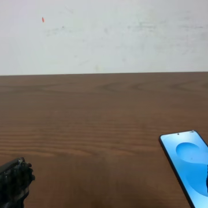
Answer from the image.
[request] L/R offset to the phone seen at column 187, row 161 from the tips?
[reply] 10.5 cm right to line up with the phone seen at column 187, row 161.
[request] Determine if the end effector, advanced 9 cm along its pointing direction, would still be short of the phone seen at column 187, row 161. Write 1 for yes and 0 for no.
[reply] 1
